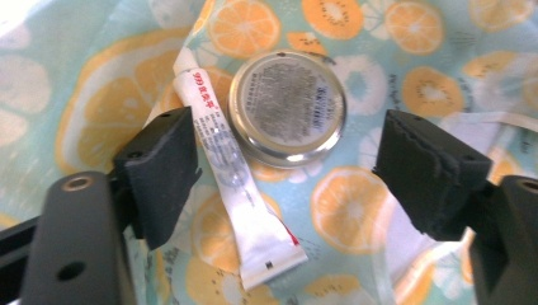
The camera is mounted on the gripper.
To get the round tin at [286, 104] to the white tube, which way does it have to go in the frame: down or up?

Down.

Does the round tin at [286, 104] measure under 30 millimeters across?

No.

